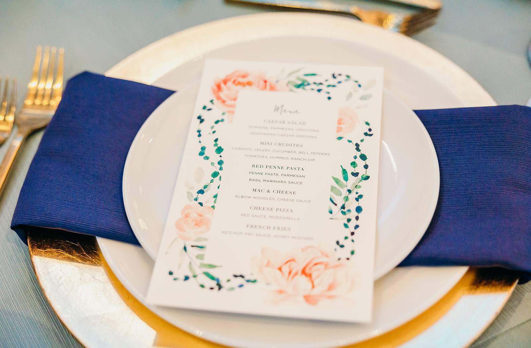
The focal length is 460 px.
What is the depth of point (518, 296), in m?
0.27
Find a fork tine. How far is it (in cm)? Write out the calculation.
Pixel: (34, 78)
Opposite edges: (29, 104), (40, 45)
Size in pixels = √((40 − 29)² + (104 − 45)²) = 60 px
Physical size ≈ 4.8 cm
Depth = focal length × physical size ÷ size in pixels = 460 × 4.8 ÷ 60 = 36.8 cm
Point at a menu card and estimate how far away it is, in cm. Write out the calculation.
Pixel: (276, 193)
Opposite edges: (243, 312), (313, 63)
Size in pixels = √((313 − 243)² + (312 − 63)²) = 259 px
Physical size ≈ 15.1 cm
Depth = focal length × physical size ÷ size in pixels = 460 × 15.1 ÷ 259 = 26.8 cm
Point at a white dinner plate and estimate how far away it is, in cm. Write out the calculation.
Pixel: (396, 166)
Opposite edges: (133, 145), (430, 145)
Size in pixels = 430 − 133 = 297 px
Physical size ≈ 18.2 cm
Depth = focal length × physical size ÷ size in pixels = 460 × 18.2 ÷ 297 = 28.2 cm
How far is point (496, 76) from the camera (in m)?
0.35
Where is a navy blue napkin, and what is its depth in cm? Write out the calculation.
Pixel: (86, 158)
Opposite edges: (51, 234), (121, 80)
Size in pixels = √((121 − 51)² + (234 − 80)²) = 169 px
Physical size ≈ 10.7 cm
Depth = focal length × physical size ÷ size in pixels = 460 × 10.7 ÷ 169 = 29.1 cm
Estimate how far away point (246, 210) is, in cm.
26.6
